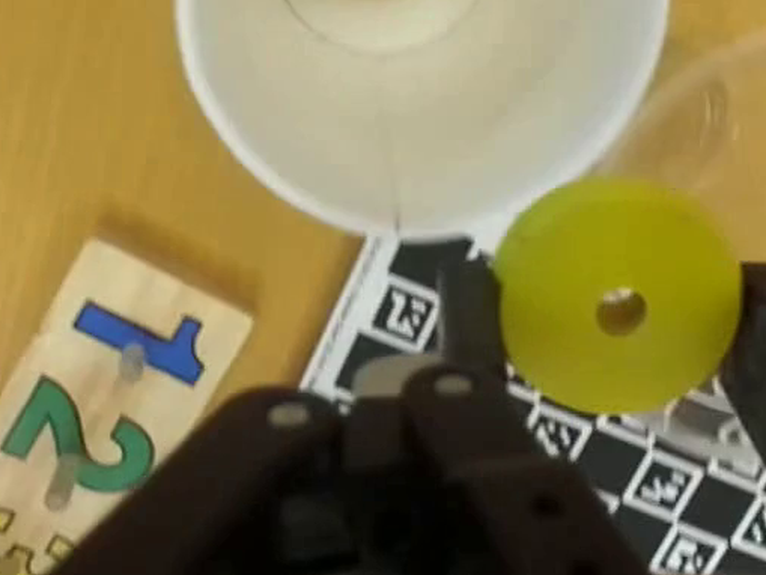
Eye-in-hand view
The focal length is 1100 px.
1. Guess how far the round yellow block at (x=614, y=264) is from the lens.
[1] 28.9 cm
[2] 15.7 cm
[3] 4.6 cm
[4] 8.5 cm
[2]
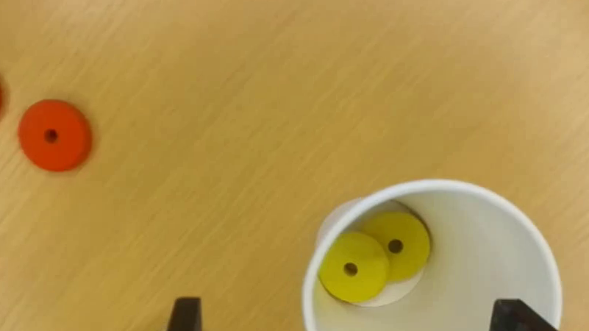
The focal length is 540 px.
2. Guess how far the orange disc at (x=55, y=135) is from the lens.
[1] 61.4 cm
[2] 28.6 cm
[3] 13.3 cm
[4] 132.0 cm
[2]
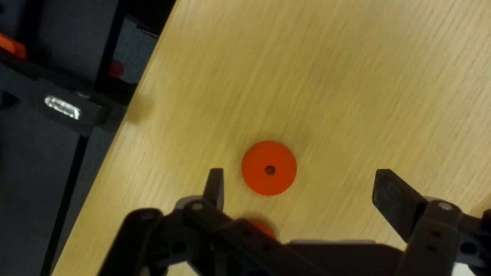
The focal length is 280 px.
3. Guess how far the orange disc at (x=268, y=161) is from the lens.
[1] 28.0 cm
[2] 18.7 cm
[2]
